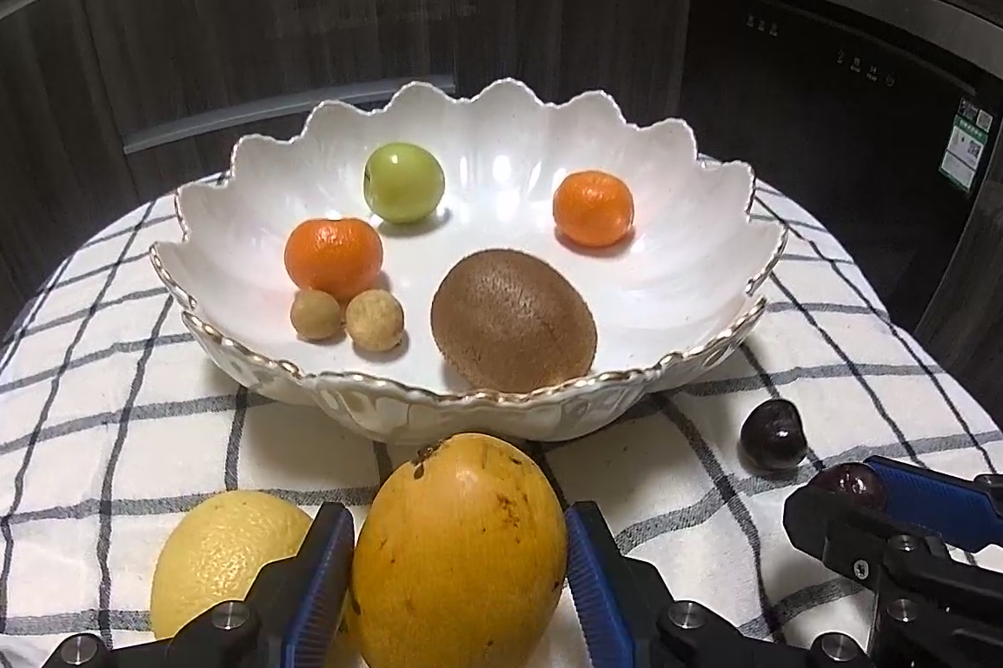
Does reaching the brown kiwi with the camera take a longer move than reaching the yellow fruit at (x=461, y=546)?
Yes
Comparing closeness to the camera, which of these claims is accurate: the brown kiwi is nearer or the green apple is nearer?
The brown kiwi is nearer
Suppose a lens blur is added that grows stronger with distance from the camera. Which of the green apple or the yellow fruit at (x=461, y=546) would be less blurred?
The yellow fruit
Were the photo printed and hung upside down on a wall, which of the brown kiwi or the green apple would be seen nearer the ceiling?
The brown kiwi
